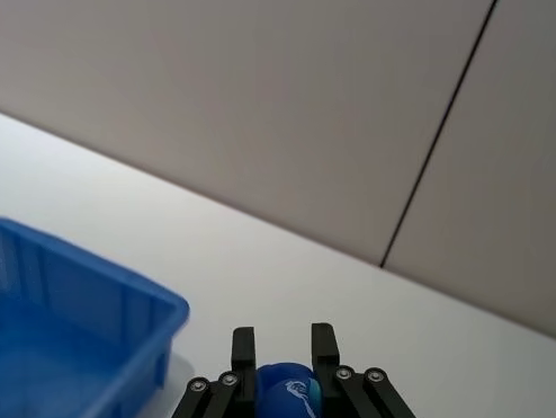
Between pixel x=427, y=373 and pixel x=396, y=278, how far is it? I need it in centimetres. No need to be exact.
About 13 centimetres.
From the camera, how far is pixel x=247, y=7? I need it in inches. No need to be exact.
That's 18 inches.
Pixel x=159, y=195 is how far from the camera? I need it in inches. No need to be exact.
Pixel x=159, y=195 sits about 22 inches away.
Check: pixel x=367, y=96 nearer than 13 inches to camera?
no
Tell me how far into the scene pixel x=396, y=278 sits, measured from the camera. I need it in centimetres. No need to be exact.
That's 51 centimetres.
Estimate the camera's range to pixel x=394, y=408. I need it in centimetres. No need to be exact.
It's about 13 centimetres away.
